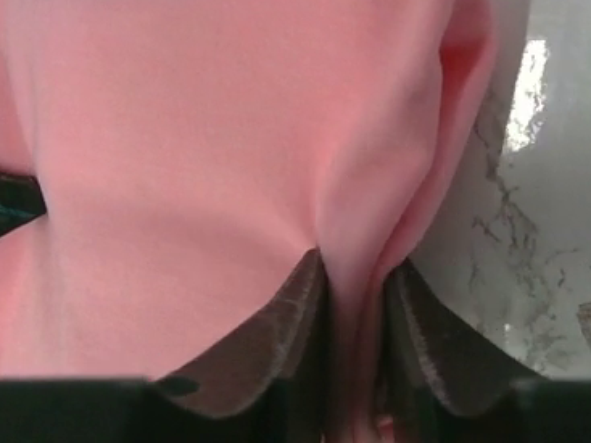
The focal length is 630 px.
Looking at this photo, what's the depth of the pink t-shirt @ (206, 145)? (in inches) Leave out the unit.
6.1
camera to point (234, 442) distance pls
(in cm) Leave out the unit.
4.9
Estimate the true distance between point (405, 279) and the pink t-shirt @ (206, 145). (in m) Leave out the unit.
0.061
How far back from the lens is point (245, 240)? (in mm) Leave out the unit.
156
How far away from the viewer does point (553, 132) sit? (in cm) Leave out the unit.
11.8
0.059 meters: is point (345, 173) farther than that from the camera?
Yes.
